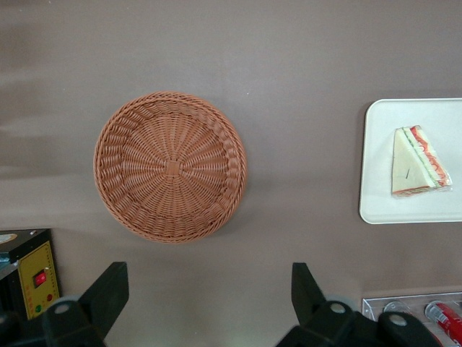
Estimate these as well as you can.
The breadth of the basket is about 28.9 cm.
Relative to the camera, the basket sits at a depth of 57.4 cm.
